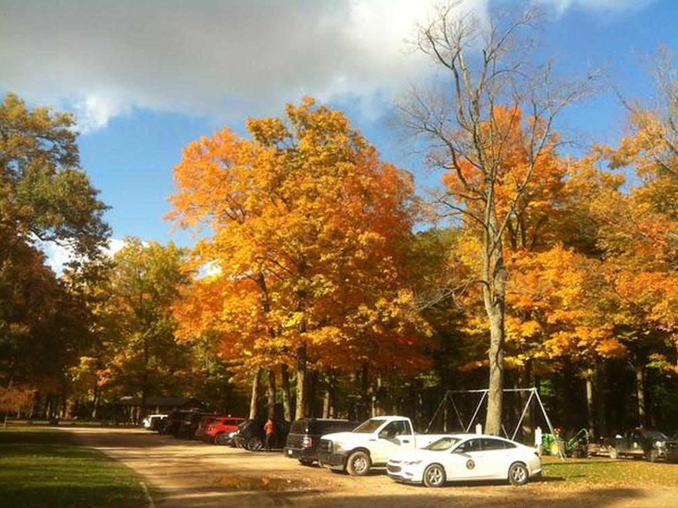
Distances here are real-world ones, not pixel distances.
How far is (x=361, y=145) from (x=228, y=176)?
6337mm

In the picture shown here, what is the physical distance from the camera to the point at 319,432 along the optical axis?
2117 centimetres

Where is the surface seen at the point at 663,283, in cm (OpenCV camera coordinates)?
(1258, 115, 2354)

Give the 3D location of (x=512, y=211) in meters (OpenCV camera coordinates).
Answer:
(6.74, -1.66, 23.64)

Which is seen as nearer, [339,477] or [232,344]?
[339,477]

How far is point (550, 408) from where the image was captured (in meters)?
46.6

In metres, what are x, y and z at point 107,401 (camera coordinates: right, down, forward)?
(-24.85, 15.82, 65.05)

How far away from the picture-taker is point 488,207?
22660 millimetres

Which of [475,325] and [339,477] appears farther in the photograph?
[475,325]

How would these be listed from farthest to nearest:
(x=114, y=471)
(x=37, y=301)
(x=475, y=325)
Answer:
(x=475, y=325) → (x=37, y=301) → (x=114, y=471)

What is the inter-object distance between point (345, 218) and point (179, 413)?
2221 centimetres

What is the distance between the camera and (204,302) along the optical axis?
28.7 meters

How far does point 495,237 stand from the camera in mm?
22550

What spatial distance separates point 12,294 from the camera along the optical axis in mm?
24633

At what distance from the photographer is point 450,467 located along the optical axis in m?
16.2

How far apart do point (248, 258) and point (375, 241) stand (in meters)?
5.37

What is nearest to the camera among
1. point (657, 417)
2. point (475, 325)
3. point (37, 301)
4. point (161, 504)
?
point (161, 504)

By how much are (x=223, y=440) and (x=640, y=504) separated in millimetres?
23906

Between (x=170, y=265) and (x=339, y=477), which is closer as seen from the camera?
(x=339, y=477)

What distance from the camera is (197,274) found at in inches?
1217

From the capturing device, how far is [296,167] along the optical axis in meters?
27.0

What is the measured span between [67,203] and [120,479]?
16043 millimetres

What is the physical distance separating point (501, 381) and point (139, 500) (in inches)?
522
